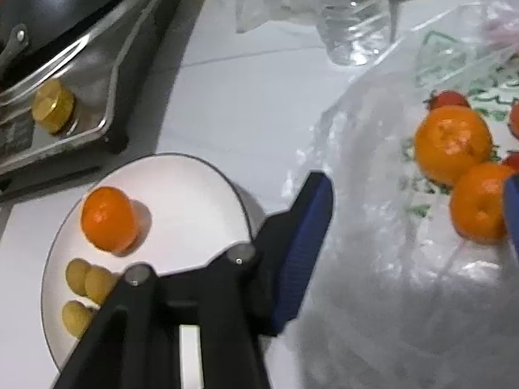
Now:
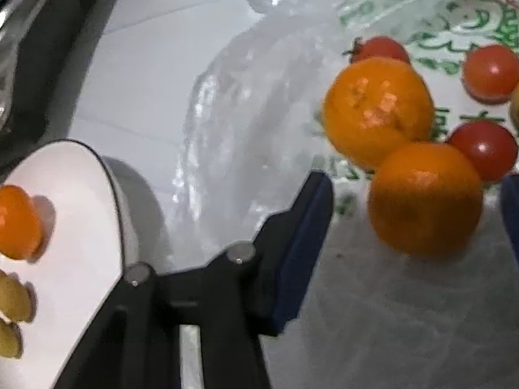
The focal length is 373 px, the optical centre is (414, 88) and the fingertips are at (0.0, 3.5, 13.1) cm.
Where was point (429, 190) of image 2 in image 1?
[495, 194]
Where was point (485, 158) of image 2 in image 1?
out of view
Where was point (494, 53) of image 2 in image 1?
out of view
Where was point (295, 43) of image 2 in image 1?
[386, 93]
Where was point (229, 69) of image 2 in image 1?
[350, 109]
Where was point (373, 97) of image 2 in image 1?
[454, 132]
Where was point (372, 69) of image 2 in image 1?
[451, 113]
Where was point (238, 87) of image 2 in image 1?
[354, 122]
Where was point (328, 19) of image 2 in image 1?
[410, 76]
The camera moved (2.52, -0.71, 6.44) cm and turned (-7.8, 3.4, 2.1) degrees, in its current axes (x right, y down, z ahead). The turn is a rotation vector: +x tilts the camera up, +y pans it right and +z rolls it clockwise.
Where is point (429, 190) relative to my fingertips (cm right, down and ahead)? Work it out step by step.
Same point in image 1: (495, 194)
Lens distortion: small
With the camera's turn undone = (495, 194) rotated by (7.8, -3.4, -2.1) degrees = (473, 138)
Shift in y = 138 − 190 = -52 px
Pixels from centre = 138 − 88 = 50 px
Depth = (focal length × move down − pixels from centre × move ahead) / shift = (373 × (-0.71) − 50 × 6.44) / (-52) = (-264.83 − 322) / (-52) = -586.83 / (-52) = 11.3 cm
Right of the camera = (x − centre x) × depth / focal length = (429 − 414) × 11.3 / 373 = 0.5 cm
Down from the camera = (y − centre y) × depth / focal length = (190 − 88) × 11.3 / 373 = 3.1 cm
From the fingertips = (right, down, depth) − fingertips = (0.5, 3.1, 11.3) − (0.0, 3.5, 13.1) = (0.5, -0.4, -1.8) cm
If I closed now, would that point be between the fingertips? yes
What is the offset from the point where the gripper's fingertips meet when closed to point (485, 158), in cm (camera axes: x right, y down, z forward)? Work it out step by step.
Same point in image 1: out of view, so can't triangulate
Depth ≈ 13.6 cm
Right of the camera = (x − centre x) × depth / focal length = (485 − 414) × 13.6 / 373 = 2.6 cm
Down from the camera = (y − centre y) × depth / focal length = (158 − 88) × 13.6 / 373 = 2.6 cm
From the fingertips = (right, down, depth) − fingertips = (2.6, 2.6, 13.6) − (0.0, 3.5, 13.1) = (2.6, -0.9, 0.5) cm
If I closed now, would that point be between the fingertips? maybe
